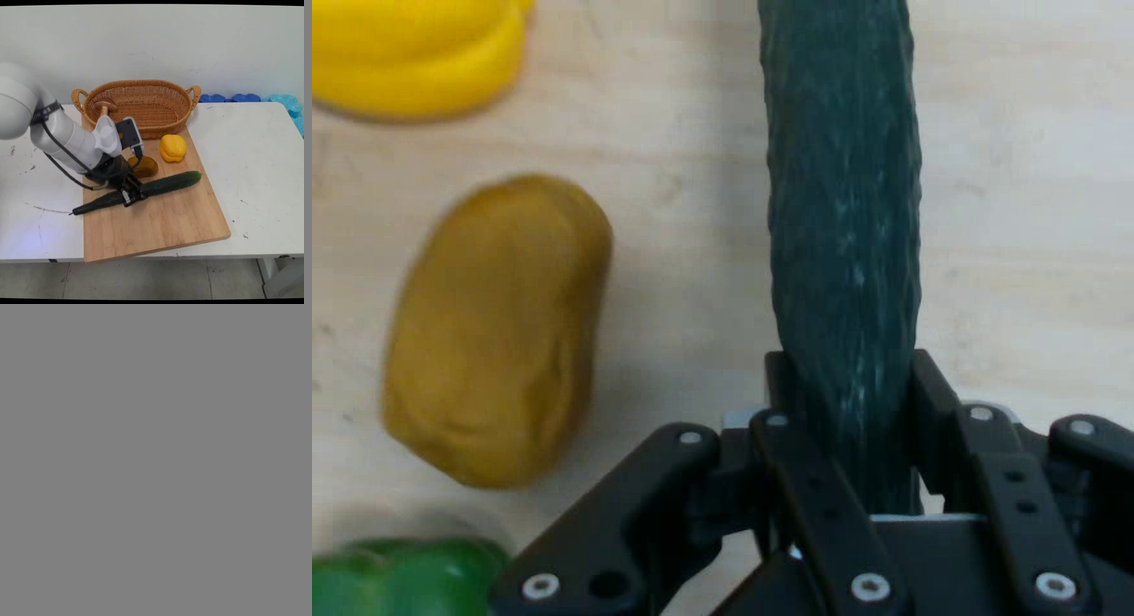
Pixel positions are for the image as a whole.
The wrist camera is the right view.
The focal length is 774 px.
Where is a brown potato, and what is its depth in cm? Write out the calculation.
Location: (492, 326)
Edges: (470, 485), (517, 177)
Size in the image = sqrt((517 - 470)^2 + (485 - 177)^2) = 312 px
Actual size: about 9.0 cm
Depth = focal length * actual size / size in the image = 774 * 9.0 / 312 = 22.3 cm
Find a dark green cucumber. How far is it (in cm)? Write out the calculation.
Location: (841, 257)
Edges: (771, 258), (918, 250)
Size in the image = sqrt((918 - 771)^2 + (258 - 250)^2) = 147 px
Actual size: about 3.4 cm
Depth = focal length * actual size / size in the image = 774 * 3.4 / 147 = 17.9 cm
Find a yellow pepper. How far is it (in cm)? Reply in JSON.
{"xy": [422, 51], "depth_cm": 23.6}
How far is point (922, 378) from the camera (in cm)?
17.0
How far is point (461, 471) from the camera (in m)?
0.22
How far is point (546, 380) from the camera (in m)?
0.22
